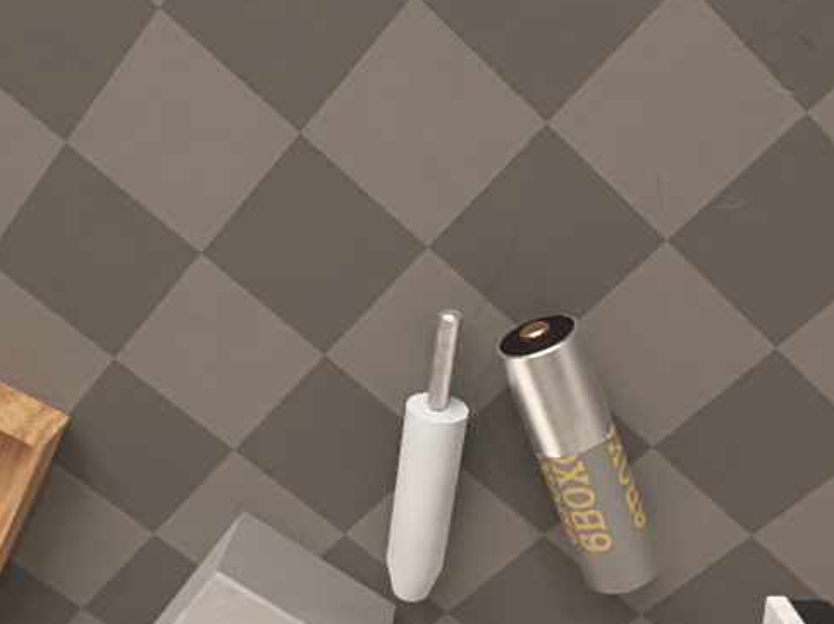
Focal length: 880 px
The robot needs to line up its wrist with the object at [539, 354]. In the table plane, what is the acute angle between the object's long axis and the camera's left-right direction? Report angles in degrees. 68
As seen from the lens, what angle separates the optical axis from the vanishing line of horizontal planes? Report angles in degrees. 67
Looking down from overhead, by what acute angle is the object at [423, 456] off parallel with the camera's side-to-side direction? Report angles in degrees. 83
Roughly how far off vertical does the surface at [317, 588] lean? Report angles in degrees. 0
